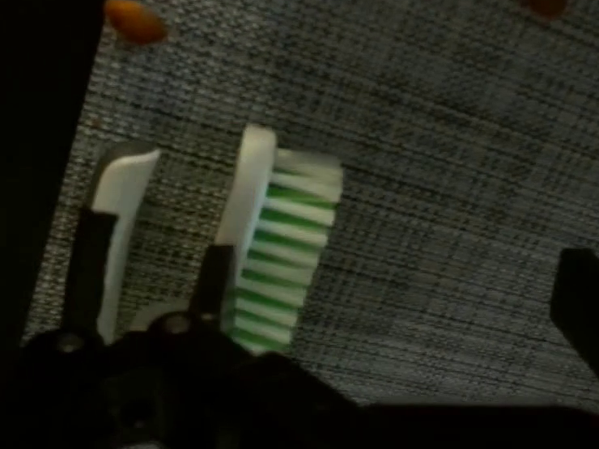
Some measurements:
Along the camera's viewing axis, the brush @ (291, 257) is 7.0 inches out.
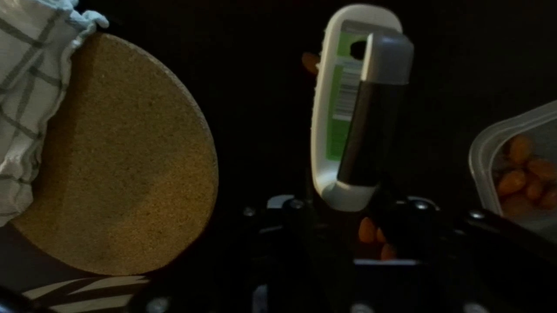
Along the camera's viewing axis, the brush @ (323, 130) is 6.5 inches out.
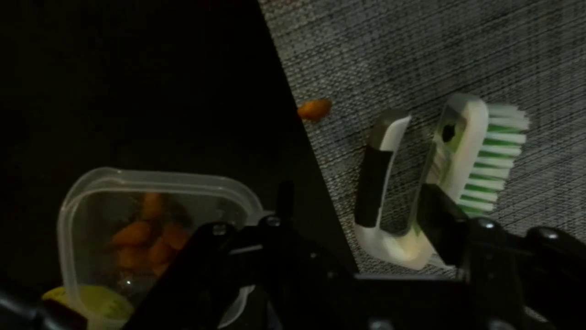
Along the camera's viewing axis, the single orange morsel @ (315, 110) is 6.8 inches out.
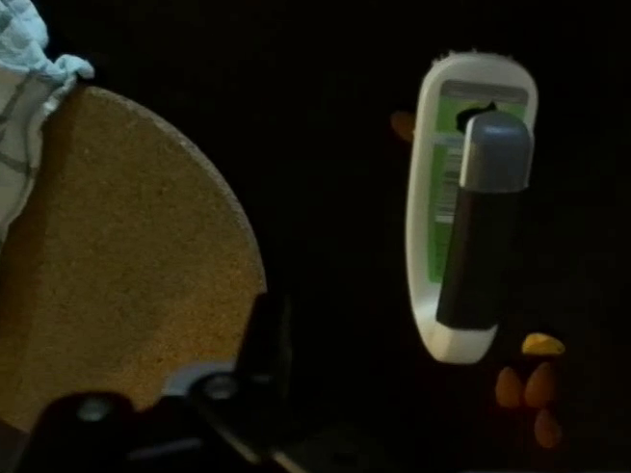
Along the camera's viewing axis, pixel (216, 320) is 12.2 inches out.
